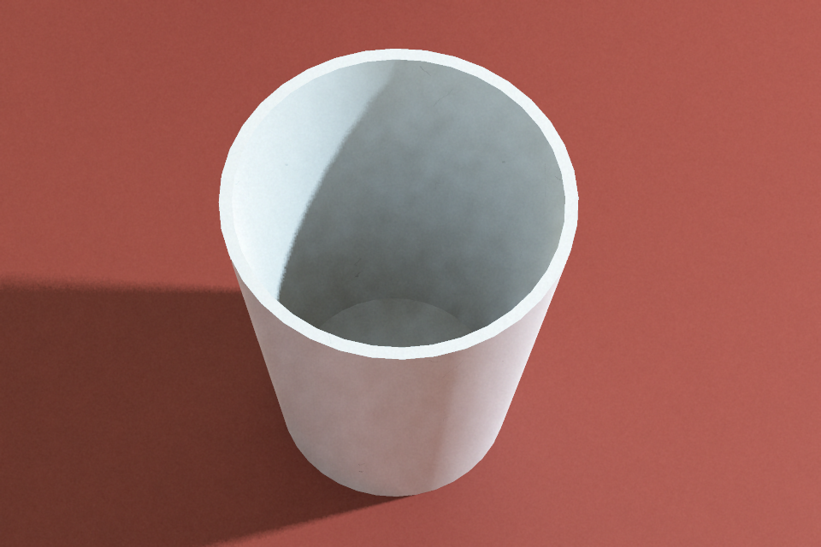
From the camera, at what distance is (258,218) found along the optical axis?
75.9cm

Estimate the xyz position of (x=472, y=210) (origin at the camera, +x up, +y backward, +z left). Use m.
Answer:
(0.015, -0.786, -0.015)

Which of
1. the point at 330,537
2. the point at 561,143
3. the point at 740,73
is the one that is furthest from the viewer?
the point at 740,73

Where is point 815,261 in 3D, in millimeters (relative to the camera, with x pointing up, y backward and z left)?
(3, -838, -106)

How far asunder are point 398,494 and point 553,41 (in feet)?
0.47

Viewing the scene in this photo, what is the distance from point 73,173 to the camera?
84.7cm

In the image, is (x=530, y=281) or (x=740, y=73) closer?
(x=530, y=281)

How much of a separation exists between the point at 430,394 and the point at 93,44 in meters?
0.18

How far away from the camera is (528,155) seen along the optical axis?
2.466ft

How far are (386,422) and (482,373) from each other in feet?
0.10

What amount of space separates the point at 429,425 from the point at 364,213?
6.7 centimetres

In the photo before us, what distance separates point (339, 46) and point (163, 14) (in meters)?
0.05

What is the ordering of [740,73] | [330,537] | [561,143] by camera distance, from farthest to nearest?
[740,73]
[330,537]
[561,143]

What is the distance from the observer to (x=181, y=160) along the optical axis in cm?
85.0

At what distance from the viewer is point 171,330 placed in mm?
825

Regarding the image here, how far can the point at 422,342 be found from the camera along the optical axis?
0.82m

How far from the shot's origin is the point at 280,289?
0.79 meters

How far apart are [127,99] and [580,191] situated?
0.12m

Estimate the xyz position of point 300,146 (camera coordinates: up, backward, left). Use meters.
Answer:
(0.030, -0.762, 0.026)

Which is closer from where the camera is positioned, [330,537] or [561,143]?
[561,143]

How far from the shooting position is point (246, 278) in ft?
2.36

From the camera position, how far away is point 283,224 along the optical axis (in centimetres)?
77.6
